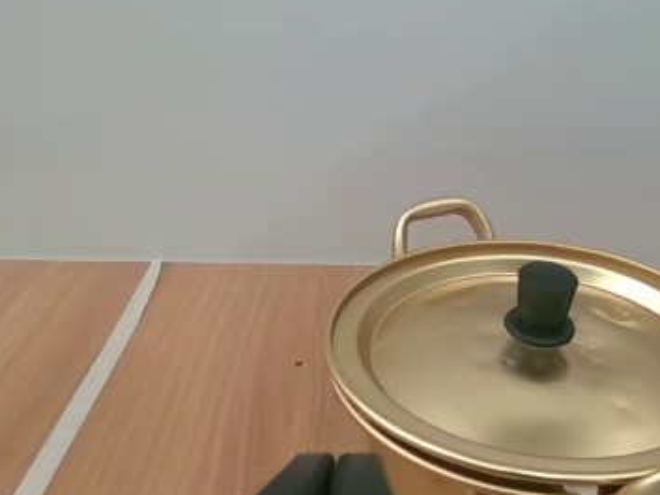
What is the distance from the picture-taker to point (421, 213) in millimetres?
360

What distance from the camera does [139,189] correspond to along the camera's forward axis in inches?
19.31

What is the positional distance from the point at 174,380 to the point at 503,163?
239 millimetres

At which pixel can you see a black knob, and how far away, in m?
[541, 303], 0.266 m

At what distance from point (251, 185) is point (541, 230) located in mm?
193

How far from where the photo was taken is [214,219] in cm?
49.6

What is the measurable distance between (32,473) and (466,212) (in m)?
0.235

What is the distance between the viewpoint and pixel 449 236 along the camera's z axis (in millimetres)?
487

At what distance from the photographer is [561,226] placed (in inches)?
18.80

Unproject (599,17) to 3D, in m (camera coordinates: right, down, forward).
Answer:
(0.156, -0.134, 0.416)

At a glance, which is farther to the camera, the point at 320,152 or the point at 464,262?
the point at 320,152

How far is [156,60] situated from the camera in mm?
451

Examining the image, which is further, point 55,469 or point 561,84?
point 561,84

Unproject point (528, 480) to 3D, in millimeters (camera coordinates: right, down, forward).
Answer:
(60, 71, 212)

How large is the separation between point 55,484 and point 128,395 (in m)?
0.065

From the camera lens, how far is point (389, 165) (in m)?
0.469

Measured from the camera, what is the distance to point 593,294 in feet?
1.052

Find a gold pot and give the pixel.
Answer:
(552,419)

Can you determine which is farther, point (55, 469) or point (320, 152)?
point (320, 152)
